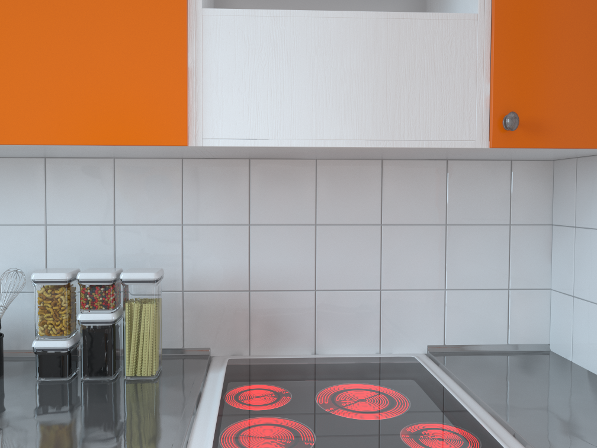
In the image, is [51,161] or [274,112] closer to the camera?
[274,112]

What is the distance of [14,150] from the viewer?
1193mm

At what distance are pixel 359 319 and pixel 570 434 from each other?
0.62 meters

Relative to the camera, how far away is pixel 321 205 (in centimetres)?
148

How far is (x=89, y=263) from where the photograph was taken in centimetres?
144

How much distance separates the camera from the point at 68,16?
41.6 inches

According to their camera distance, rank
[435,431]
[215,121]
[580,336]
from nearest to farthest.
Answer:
1. [435,431]
2. [215,121]
3. [580,336]

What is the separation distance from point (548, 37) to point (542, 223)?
0.59 m

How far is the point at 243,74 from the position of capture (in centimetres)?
110

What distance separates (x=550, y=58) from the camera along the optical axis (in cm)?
114

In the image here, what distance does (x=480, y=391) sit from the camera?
122 centimetres

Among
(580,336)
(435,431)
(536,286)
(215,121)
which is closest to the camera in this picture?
(435,431)

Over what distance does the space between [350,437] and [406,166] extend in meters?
0.79

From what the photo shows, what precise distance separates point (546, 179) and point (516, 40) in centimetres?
54

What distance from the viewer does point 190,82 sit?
1.10 metres

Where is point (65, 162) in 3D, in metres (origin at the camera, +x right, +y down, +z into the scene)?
(-0.64, -0.17, 1.42)

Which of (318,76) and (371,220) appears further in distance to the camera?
(371,220)

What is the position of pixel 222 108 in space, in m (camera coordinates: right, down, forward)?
(-0.16, -0.24, 1.11)

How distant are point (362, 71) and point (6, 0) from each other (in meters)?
0.75

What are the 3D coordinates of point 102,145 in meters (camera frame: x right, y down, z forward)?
(-0.41, -0.16, 1.08)

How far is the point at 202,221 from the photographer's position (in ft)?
4.78

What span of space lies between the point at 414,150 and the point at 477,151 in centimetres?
16

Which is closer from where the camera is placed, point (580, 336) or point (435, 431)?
point (435, 431)
